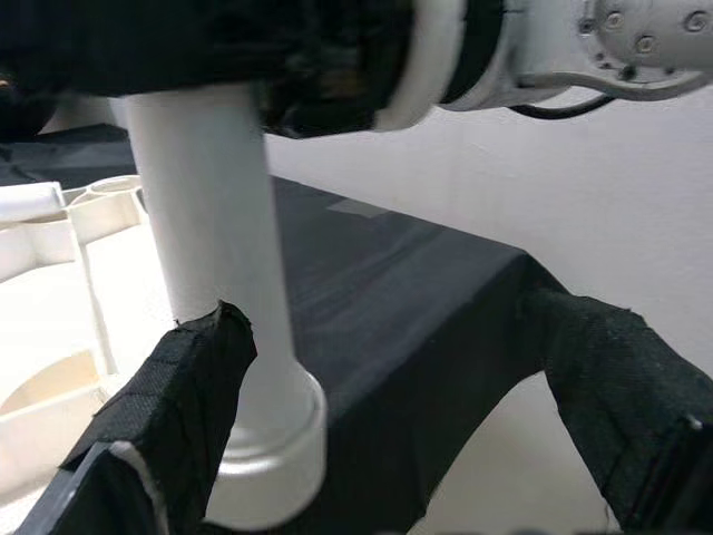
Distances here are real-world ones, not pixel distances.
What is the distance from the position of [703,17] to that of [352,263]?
0.266m

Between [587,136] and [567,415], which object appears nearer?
[567,415]

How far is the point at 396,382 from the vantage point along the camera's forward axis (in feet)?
0.845

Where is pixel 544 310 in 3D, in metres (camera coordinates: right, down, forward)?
(0.041, 0.008, 0.097)

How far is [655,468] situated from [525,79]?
14.3cm

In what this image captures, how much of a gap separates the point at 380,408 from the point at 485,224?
261mm

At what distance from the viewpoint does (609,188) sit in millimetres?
368

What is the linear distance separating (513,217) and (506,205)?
0.044ft

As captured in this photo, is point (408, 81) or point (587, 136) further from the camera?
point (587, 136)

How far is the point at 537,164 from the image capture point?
1.296 feet

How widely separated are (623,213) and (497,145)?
0.122 m

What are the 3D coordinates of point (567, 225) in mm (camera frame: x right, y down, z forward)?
(189, -44, 399)

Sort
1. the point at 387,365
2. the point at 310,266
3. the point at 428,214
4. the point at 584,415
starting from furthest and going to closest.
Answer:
the point at 428,214 > the point at 310,266 > the point at 387,365 > the point at 584,415

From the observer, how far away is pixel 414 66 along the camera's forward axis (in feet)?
0.409

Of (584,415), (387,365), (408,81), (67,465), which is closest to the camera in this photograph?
(67,465)

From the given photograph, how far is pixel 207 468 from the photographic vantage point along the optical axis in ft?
0.263

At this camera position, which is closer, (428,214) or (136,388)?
(136,388)

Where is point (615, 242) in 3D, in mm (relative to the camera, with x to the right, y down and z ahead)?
(222, -28, 381)

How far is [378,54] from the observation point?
0.118 metres

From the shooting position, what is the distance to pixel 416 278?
0.345m

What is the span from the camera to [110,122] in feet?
2.762

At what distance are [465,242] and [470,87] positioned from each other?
251 mm

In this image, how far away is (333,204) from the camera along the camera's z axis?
0.481m
